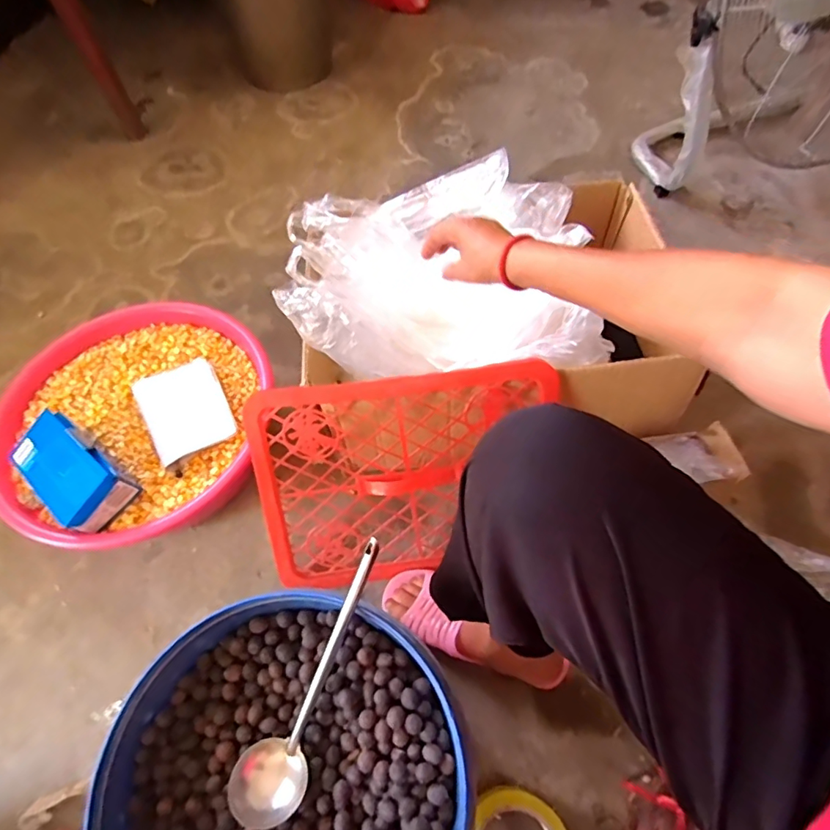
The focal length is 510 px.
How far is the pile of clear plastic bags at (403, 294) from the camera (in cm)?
63.6
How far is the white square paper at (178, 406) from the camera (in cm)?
68.9
